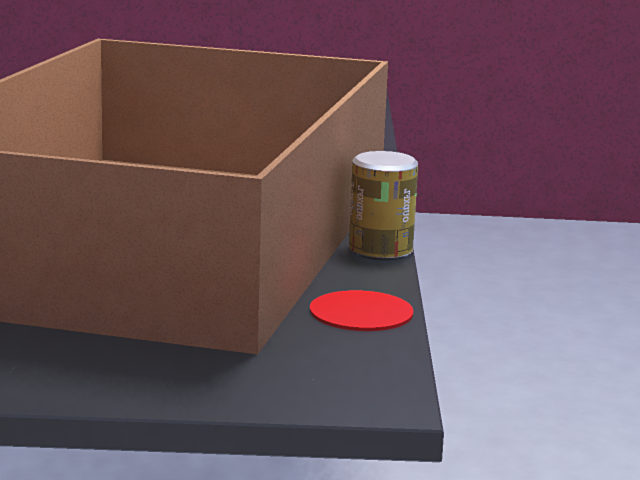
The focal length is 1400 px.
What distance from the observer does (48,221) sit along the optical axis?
51.97 inches

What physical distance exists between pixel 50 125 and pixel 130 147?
18.6 cm

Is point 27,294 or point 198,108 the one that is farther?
point 198,108

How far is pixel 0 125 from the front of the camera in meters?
1.620

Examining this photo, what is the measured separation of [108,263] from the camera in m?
1.318

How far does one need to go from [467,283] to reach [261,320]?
8.308 feet

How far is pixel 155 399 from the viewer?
1.207m

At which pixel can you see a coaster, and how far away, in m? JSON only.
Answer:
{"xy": [361, 310], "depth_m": 1.417}

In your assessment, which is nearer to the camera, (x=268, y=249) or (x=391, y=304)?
(x=268, y=249)

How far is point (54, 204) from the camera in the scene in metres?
1.313

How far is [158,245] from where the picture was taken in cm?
130.1

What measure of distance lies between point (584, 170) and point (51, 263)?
3.210 metres

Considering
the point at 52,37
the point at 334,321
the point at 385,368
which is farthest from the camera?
the point at 52,37

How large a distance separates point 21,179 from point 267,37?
3010 millimetres

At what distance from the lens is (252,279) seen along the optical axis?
1.288 m

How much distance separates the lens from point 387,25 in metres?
4.240

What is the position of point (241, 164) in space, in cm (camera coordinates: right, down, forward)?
(-10.6, -10.2, 189.5)

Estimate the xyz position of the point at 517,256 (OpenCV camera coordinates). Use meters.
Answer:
(0.569, 0.047, 4.036)
